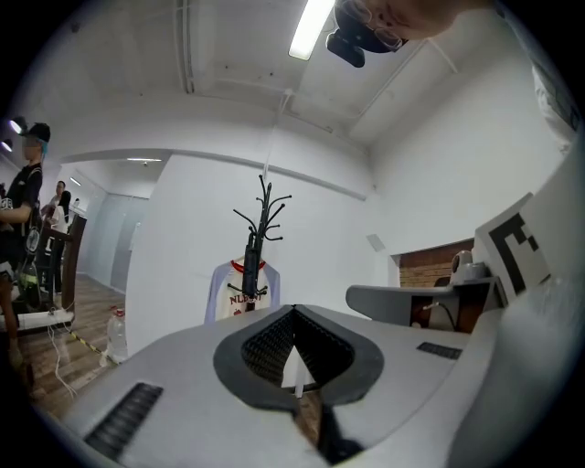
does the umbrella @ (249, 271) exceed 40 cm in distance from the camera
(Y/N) Y
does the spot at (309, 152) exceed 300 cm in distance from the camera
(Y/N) N
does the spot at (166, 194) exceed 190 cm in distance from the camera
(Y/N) N
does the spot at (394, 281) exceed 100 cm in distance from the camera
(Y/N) Y
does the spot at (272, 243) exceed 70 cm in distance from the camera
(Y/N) Y
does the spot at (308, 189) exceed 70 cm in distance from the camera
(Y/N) Y
